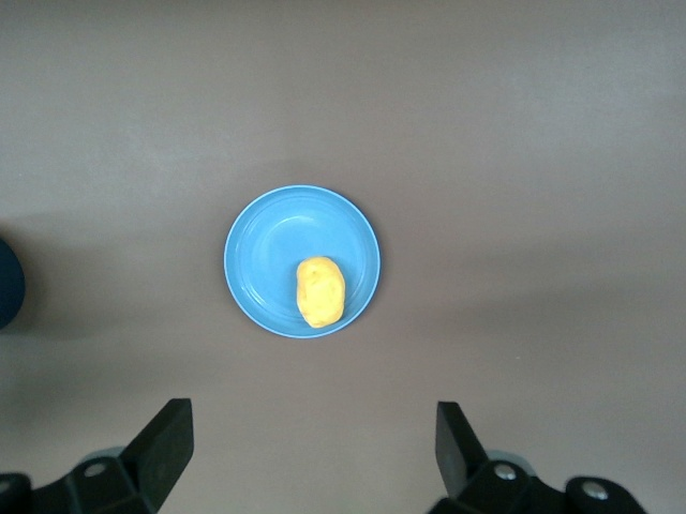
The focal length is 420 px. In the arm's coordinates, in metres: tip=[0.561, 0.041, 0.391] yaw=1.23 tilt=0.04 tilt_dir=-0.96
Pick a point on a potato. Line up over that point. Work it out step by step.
Potato: pixel (319, 277)
Spot straight below the gripper: (340, 261)
Gap right in the picture ≈ -0.024 m
Gap up in the picture ≈ -0.014 m
Picture right, in the arm's axes = (cos(yaw), sin(yaw)) = (cos(1.23), sin(1.23)) = (0.334, 0.942)
Picture up, in the arm's axes = (-sin(yaw), cos(yaw)) = (-0.942, 0.334)
Move = gap right * picture right + gap up * picture up = -0.024 * (0.334, 0.942) + (-0.014) * (-0.942, 0.334) = (0.005, -0.027) m
Target = tip + move = (0.561, 0.041) + (0.005, -0.027) = (0.566, 0.014) m
Length of the move = sqrt(0.005^2 + (-0.027)^2) = 0.027 m
Lined up to begin with (within 0.02 m)? 0.027 >= 0.02, so no
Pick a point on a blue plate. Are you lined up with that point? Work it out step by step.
Blue plate: pixel (294, 224)
Spot straight below the gripper: (340, 261)
Gap right in the picture ≈ -0.059 m
Gap up in the picture ≈ 0.050 m
Picture right, in the arm's axes = (cos(yaw), sin(yaw)) = (cos(1.23), sin(1.23)) = (0.334, 0.942)
Picture up, in the arm's axes = (-sin(yaw), cos(yaw)) = (-0.942, 0.334)
Move = gap right * picture right + gap up * picture up = -0.059 * (0.334, 0.942) + 0.050 * (-0.942, 0.334) = (-0.067, -0.039) m
Target = tip + move = (0.561, 0.041) + (-0.067, -0.039) = (0.494, 0.002) m
Length of the move = sqrt((-0.067)^2 + (-0.039)^2) = 0.078 m
Lined up (within 0.02 m)? 0.078 >= 0.02, so no
